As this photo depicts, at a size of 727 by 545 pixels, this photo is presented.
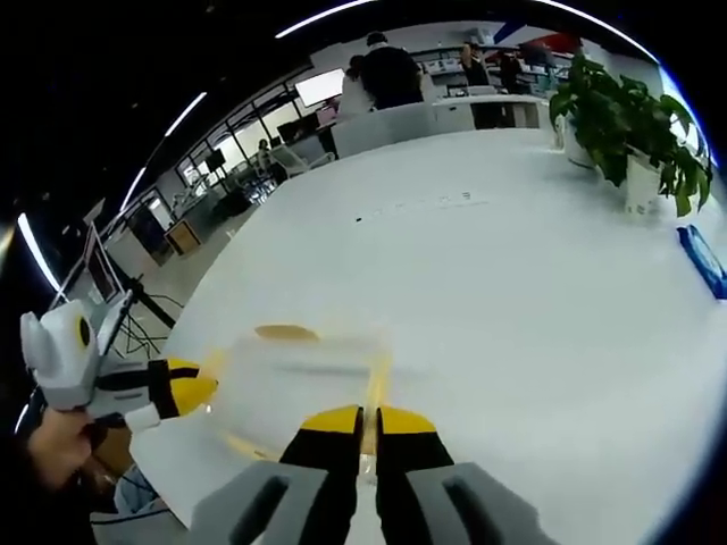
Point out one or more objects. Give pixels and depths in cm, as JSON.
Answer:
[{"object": "thin yellow latch", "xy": [375, 386], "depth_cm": 21.3}]

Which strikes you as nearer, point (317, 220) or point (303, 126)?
point (317, 220)

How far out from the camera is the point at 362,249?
373 millimetres

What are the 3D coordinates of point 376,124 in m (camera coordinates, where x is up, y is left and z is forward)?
(0.679, -0.047, 0.802)

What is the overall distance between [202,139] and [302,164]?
14.606 ft

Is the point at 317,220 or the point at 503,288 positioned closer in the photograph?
the point at 503,288

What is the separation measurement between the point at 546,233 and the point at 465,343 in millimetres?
212

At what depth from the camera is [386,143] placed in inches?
33.32

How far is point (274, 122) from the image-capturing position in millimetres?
4082

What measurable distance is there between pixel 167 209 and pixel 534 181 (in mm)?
6327

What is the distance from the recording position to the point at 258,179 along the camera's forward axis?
4.212 meters

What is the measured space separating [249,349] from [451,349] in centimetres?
26.8

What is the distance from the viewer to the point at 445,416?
171 mm

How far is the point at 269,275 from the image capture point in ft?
1.404

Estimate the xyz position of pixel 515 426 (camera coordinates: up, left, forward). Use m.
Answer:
(-0.108, -0.119, 0.140)

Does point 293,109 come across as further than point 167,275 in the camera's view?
Yes

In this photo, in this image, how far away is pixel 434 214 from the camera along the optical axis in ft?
1.225

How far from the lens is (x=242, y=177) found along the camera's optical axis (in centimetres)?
420.8
